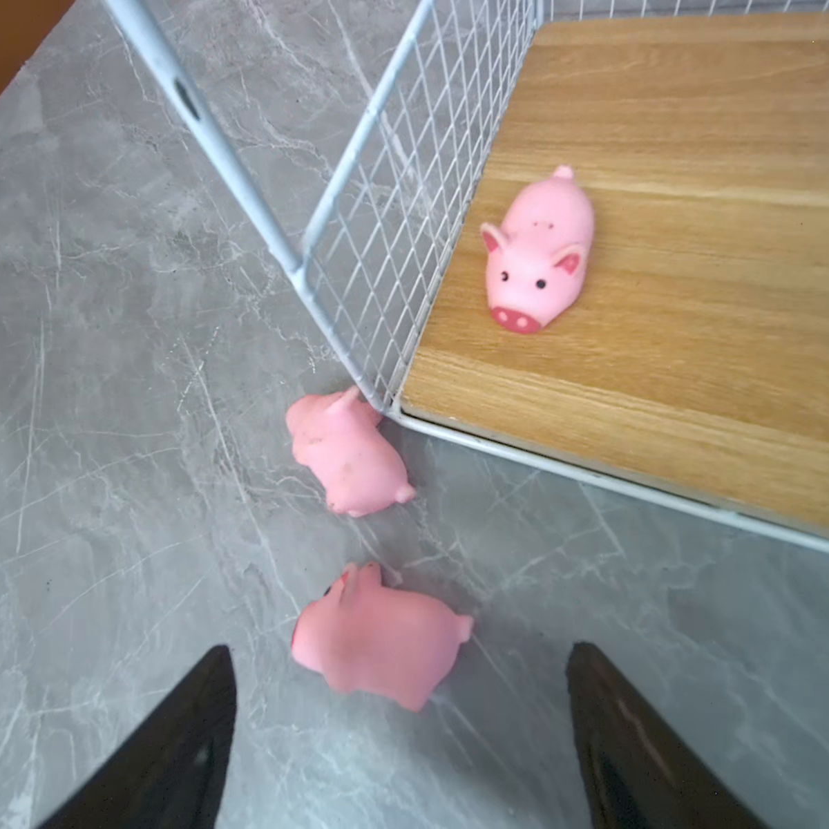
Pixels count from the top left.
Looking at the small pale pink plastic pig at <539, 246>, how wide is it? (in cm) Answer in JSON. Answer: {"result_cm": 4.1}
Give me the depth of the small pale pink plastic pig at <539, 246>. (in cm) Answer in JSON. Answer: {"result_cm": 14.2}
